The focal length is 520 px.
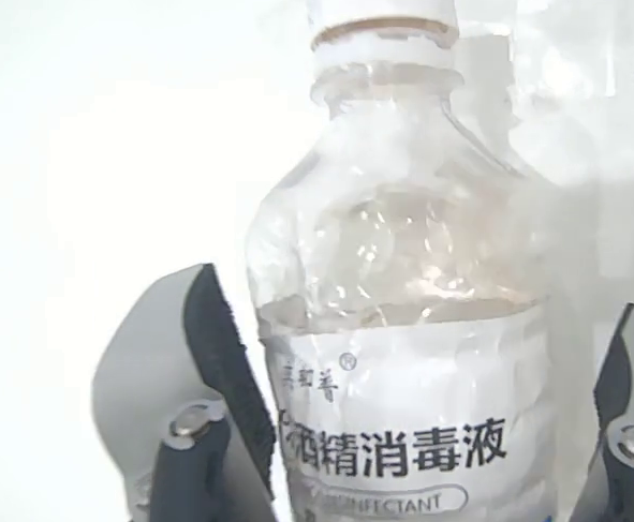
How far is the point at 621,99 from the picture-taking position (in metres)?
0.138

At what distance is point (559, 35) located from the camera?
148 mm

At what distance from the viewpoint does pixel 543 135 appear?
152 millimetres

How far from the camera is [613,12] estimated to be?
13.8 centimetres

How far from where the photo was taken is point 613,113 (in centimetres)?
13.9

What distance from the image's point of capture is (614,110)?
0.457 ft

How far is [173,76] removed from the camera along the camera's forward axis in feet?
0.705
